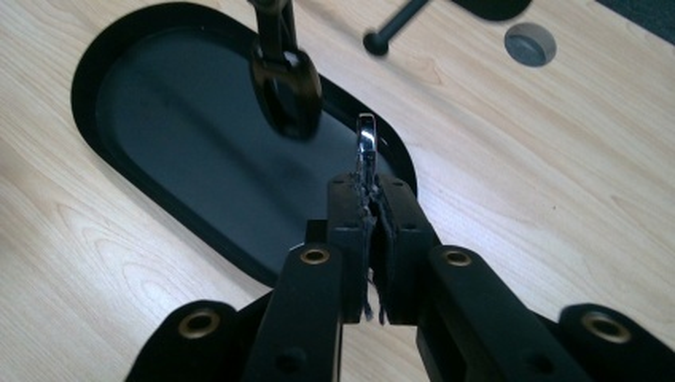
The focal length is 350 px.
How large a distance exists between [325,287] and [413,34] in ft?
1.037

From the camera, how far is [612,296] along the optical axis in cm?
26.8

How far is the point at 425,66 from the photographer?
0.316 m

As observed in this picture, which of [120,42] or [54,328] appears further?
[120,42]

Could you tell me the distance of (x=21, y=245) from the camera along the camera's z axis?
266 millimetres

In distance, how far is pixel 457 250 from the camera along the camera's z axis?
7.6 centimetres

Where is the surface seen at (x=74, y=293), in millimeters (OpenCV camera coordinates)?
(-198, 77, 258)

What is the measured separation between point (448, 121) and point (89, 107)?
1.004 ft

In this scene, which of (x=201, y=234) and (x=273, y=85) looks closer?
(x=273, y=85)

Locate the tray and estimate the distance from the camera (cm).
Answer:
(201, 126), 29.3 cm

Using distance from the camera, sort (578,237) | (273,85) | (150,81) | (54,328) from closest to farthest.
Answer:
(273,85), (54,328), (578,237), (150,81)

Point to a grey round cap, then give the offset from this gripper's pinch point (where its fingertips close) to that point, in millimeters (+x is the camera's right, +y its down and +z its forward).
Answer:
(529, 42), offset (174, -151, 213)

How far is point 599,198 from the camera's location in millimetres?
288

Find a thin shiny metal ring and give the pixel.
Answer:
[365, 139]

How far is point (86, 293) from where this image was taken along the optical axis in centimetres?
25.9

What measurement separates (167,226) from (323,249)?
23.5cm

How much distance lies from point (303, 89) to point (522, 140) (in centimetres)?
21.5

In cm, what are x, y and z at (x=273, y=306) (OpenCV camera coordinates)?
(-1.1, 2.0, 6.0)

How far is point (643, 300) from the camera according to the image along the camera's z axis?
0.268m

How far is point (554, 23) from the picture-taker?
33.1cm
